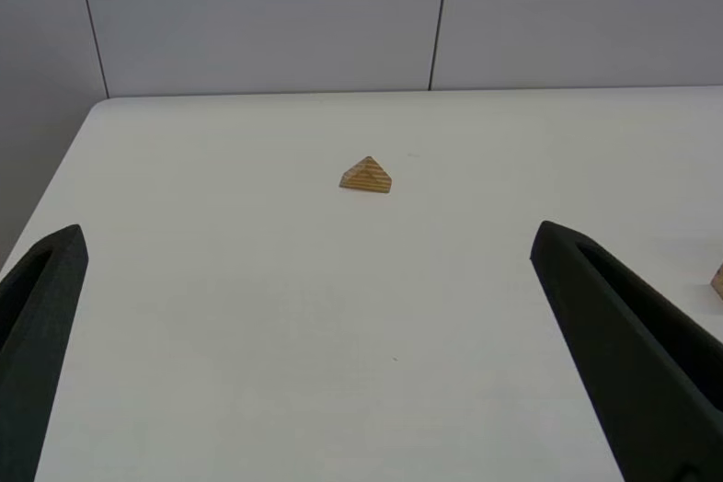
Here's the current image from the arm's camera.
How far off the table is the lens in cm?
Around 31.9 cm.

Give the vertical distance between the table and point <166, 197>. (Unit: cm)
Around 0.0 cm.

